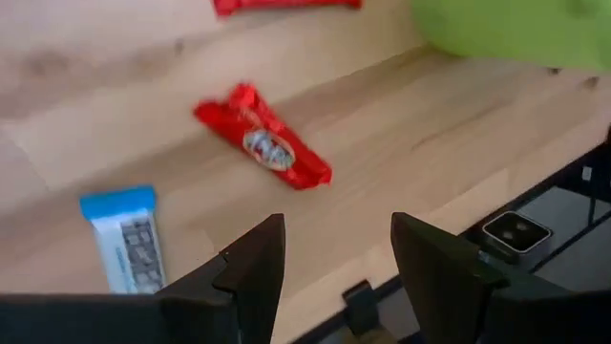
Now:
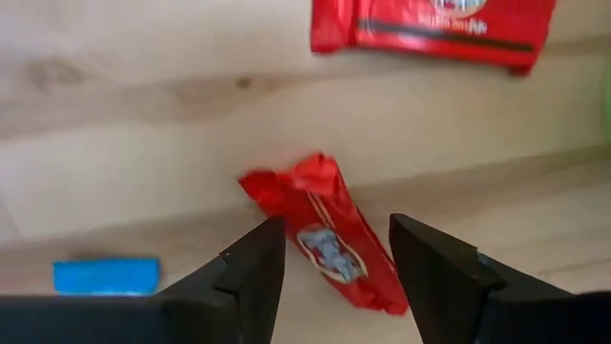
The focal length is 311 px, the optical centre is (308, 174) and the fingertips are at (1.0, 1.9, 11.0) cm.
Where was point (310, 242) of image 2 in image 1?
[252, 144]
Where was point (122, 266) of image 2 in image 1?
[128, 195]
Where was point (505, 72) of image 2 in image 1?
[345, 7]
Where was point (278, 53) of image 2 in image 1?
[195, 21]
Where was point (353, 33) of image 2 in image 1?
out of view
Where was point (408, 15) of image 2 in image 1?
out of view
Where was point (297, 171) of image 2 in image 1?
[231, 97]
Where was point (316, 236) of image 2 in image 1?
[254, 137]
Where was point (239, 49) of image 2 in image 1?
[169, 23]
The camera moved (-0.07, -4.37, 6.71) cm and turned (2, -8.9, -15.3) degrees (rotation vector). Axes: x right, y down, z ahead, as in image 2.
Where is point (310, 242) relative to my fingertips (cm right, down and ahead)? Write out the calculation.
In image 1: (252, 144)
Lens distortion: small
Without the rotation = (252, 144) rotated by (-2, 8.9, 15.3) degrees = (309, 148)
Parallax in y = 148 - 242 = -94 px
Pixels from centre = 148 - 174 = -26 px
Depth = (focal length * move down - pixels from centre * move ahead) / parallax = (311 * (-4.37) - (-26) * 6.71) / (-94) = (-1359.07 - (-174.46)) / (-94) = -1184.61 / (-94) = 12.6 cm
Right of the camera = (x - centre x) * depth / focal length = (310 - 308) * 12.6 / 311 = 0.1 cm
Down from the camera = (y - centre y) * depth / focal length = (242 - 174) * 12.6 / 311 = 2.8 cm
Offset = (right, down, depth) - fingertips = (0.1, 2.8, 12.6) - (1.0, 1.9, 11.0) = (-0.9, 0.9, 1.6) cm
If I closed now, would that point be between the fingertips? maybe
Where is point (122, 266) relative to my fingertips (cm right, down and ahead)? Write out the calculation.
In image 1: (128, 195)
Lens distortion: small
Without the rotation = (128, 195) rotated by (-2, 8.9, 15.3) degrees = (186, 165)
Parallax in y = 165 - 266 = -101 px
Pixels from centre = 165 - 174 = -9 px
Depth = (focal length * move down - pixels from centre * move ahead) / parallax = (311 * (-4.37) - (-9) * 6.71) / (-101) = (-1359.07 - (-60.39)) / (-101) = -1298.68 / (-101) = 12.9 cm
Right of the camera = (x - centre x) * depth / focal length = (122 - 308) * 12.9 / 311 = -7.7 cm
Down from the camera = (y - centre y) * depth / focal length = (266 - 174) * 12.9 / 311 = 3.8 cm
Offset = (right, down, depth) - fingertips = (-7.7, 3.8, 12.9) - (1.0, 1.9, 11.0) = (-8.7, 1.9, 1.9) cm
If I closed now, would that point be between the fingertips? no
